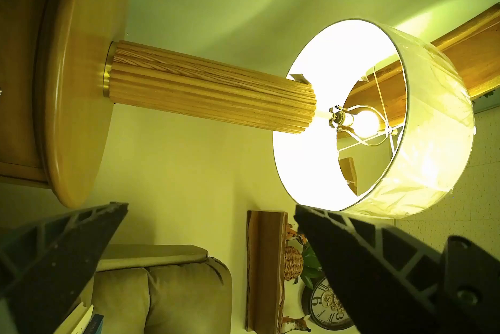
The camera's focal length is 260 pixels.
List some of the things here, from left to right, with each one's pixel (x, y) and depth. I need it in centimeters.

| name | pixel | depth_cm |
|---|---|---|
| animal figurine | [291, 234] | 122.3 |
| wicker plant pot | [293, 266] | 120.2 |
| round wall clock | [324, 308] | 134.0 |

